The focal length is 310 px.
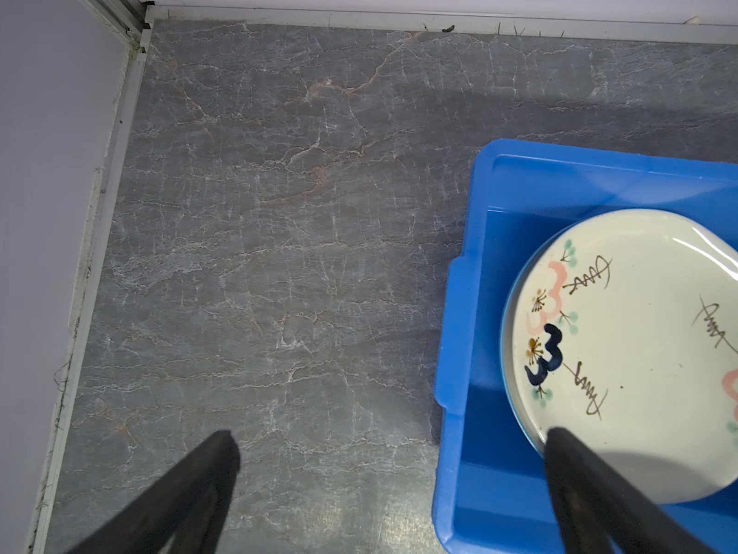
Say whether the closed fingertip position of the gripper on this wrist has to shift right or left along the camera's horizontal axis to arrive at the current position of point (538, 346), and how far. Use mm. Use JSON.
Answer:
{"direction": "right", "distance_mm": 127}

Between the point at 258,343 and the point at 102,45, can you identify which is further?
the point at 102,45

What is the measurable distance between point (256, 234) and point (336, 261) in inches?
3.46

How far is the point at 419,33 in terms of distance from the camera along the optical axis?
326 millimetres

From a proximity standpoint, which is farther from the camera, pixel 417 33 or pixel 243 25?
pixel 243 25

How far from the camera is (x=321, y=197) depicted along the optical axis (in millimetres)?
321

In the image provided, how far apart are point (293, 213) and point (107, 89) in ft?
0.966

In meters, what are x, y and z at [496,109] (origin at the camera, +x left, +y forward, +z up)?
(-0.129, 0.307, 0.158)

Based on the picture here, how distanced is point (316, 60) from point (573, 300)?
0.336 metres

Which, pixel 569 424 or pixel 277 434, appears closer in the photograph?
pixel 569 424

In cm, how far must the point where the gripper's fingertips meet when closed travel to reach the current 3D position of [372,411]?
21.0

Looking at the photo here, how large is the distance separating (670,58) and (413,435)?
1.382ft

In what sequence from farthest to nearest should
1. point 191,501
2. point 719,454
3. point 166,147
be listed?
point 166,147, point 719,454, point 191,501

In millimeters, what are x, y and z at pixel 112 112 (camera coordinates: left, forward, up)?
(318, 403, 191)

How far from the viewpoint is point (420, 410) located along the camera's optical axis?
0.288 metres

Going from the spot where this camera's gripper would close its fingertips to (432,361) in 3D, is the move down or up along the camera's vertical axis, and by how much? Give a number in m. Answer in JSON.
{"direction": "down", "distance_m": 0.024}

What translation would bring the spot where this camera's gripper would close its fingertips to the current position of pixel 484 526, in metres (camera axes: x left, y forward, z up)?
(-0.069, 0.100, -0.097)

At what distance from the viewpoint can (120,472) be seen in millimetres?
320

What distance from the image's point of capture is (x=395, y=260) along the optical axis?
0.305 metres

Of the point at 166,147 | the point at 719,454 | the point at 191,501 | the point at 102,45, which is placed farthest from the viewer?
the point at 102,45

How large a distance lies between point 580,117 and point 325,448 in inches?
15.19

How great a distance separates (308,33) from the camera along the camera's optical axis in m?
0.342

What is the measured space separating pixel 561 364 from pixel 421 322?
0.385 feet

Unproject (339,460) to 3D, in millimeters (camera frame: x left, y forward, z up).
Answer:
(27, 293, -158)

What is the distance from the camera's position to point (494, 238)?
0.947 feet

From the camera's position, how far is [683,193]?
0.205 m

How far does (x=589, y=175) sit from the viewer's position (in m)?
0.206
